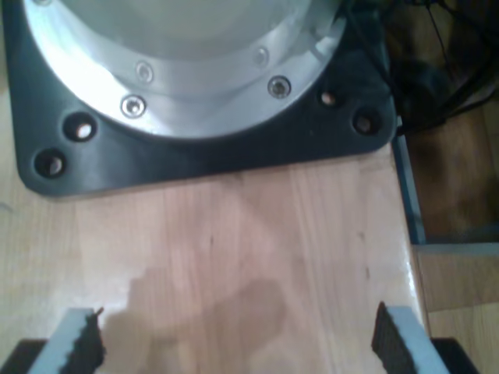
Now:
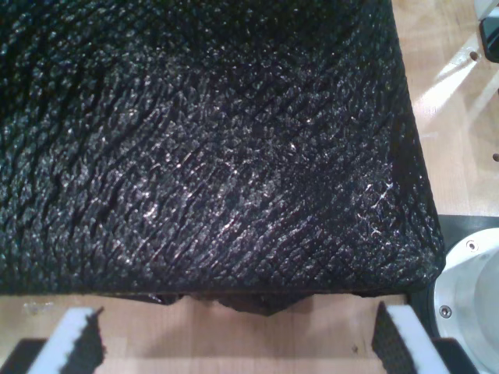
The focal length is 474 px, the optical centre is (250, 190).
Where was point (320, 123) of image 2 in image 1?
out of view
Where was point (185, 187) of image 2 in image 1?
out of view
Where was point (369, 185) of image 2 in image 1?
out of view
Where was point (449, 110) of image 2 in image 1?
out of view
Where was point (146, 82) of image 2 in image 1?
out of view
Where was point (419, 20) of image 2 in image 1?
out of view
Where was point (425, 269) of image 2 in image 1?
out of view
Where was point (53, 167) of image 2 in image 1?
out of view
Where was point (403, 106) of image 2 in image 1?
out of view
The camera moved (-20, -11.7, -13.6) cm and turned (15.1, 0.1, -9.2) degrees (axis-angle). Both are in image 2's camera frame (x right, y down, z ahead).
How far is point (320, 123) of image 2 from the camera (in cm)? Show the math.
In image 1: out of view, so can't triangulate
Depth by eye ≈ 27.7 cm
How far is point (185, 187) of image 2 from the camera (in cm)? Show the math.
In image 1: out of view, so can't triangulate
Depth by eye ≈ 25.0 cm
